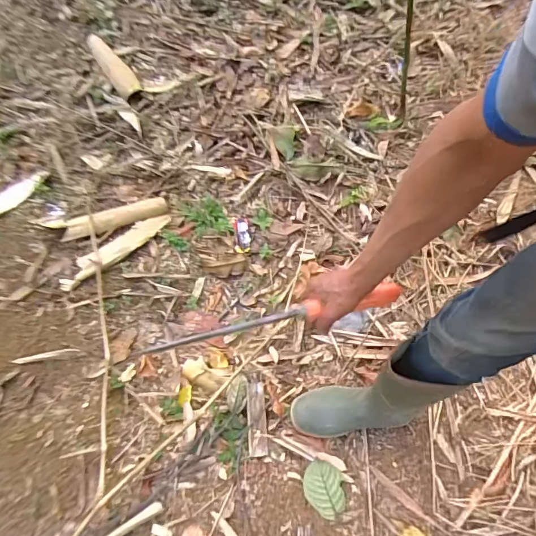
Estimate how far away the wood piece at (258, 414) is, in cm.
89.7
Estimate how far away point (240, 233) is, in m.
1.13
